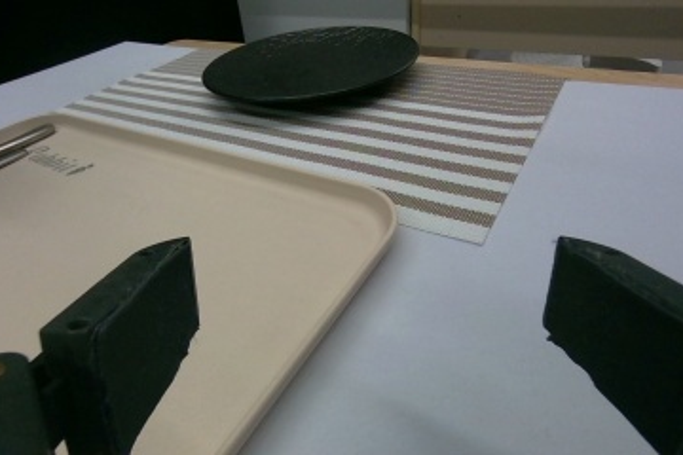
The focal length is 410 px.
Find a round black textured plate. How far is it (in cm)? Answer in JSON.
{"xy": [313, 63], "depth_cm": 42.1}
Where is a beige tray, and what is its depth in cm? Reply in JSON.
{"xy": [289, 230], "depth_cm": 22.5}
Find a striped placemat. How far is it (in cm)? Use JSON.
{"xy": [429, 137], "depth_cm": 29.5}
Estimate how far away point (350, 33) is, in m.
0.46
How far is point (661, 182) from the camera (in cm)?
22.7
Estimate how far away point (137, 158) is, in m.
0.31
